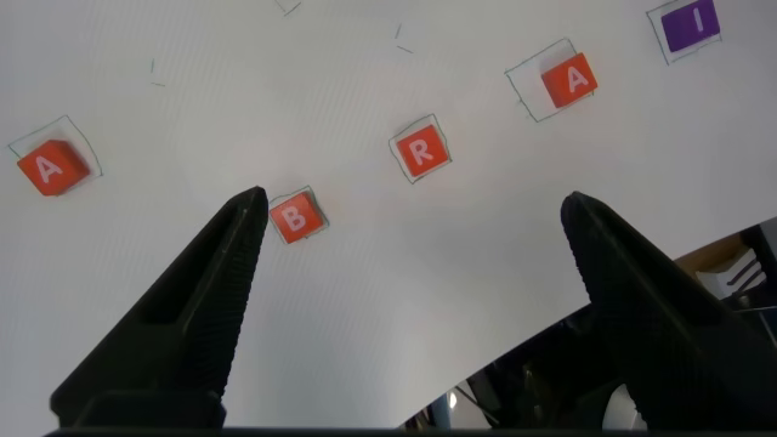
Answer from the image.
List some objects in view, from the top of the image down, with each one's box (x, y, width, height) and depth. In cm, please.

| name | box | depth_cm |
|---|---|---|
| purple letter block | [662, 0, 58, 52] | 29.5 |
| red letter block | [541, 53, 56, 55] | 29.3 |
| red letter block | [397, 125, 52, 52] | 29.2 |
| red letter block | [17, 140, 73, 55] | 27.7 |
| red letter block | [270, 192, 55, 52] | 29.3 |

